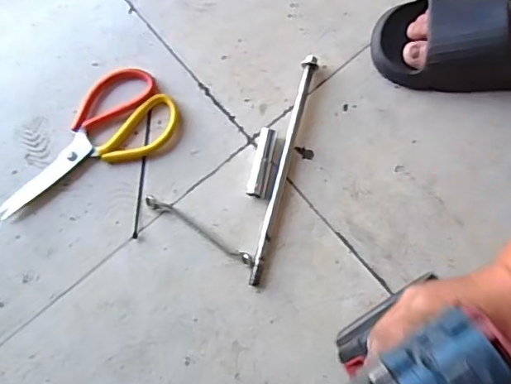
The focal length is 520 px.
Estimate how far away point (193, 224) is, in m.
0.579
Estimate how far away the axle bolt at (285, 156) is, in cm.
59.6
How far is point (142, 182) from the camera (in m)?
0.602
